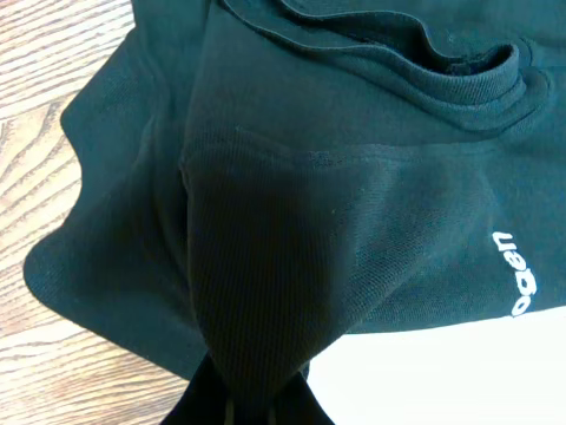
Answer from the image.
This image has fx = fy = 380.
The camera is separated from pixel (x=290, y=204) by 180 mm.
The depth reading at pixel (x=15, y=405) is 236 mm.
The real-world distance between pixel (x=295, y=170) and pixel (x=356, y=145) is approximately 35 mm.
